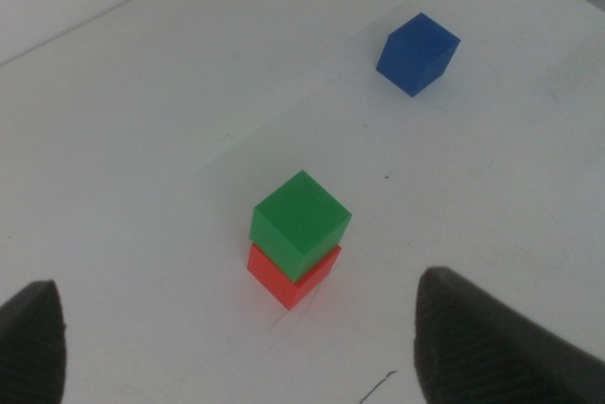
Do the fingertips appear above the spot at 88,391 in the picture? Yes
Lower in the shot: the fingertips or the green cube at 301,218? The fingertips
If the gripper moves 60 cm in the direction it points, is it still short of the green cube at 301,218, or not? No
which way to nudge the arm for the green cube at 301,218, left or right Right
